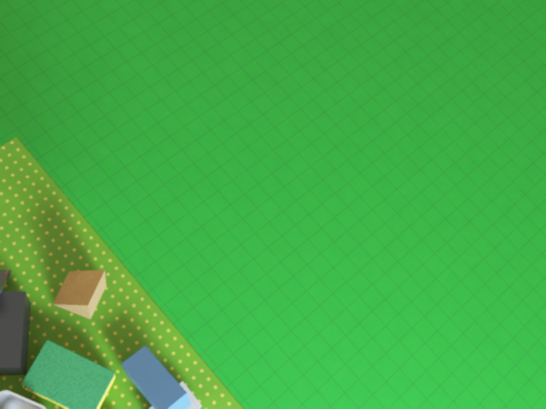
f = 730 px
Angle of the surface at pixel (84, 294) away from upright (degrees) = 35
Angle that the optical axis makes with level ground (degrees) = 66
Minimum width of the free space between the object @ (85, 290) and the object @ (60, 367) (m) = 0.052
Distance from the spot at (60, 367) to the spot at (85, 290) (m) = 0.105
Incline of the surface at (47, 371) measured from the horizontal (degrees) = 0
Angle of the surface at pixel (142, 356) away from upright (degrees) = 68
